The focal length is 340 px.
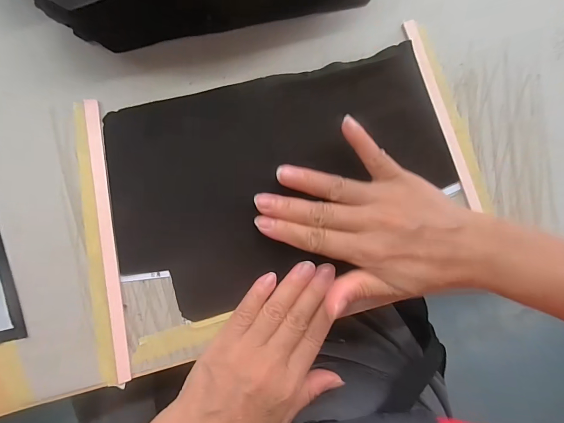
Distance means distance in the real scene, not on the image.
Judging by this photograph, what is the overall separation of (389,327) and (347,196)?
23.1cm

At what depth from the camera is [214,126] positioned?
10.51 inches

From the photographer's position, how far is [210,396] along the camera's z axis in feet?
0.79

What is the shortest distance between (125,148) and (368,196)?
18.7 cm

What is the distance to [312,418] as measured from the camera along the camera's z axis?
0.952 ft

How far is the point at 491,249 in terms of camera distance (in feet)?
0.81

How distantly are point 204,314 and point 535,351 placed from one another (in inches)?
13.87

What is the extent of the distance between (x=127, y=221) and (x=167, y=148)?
0.07 meters

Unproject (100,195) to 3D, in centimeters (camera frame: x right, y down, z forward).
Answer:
(-13.7, -1.2, 24.9)

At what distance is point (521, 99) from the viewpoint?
0.31 metres

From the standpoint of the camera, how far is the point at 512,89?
1.004ft

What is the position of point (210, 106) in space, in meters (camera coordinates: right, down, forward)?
(-0.056, -0.082, 0.262)

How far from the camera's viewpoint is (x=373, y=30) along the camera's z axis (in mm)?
279

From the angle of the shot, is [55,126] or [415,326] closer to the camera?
[55,126]

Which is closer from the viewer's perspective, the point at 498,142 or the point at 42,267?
the point at 42,267

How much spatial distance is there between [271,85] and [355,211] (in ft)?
0.38

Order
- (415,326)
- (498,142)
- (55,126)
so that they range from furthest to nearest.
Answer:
(415,326) > (498,142) > (55,126)

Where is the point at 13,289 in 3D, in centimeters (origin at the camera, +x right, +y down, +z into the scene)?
(-20.2, 5.9, 24.6)

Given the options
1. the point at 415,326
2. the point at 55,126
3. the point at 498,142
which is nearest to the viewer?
the point at 55,126

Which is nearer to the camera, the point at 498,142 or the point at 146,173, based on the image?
the point at 146,173

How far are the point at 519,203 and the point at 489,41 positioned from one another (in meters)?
0.14

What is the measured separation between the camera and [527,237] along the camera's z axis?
247 mm

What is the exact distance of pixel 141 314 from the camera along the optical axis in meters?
0.26
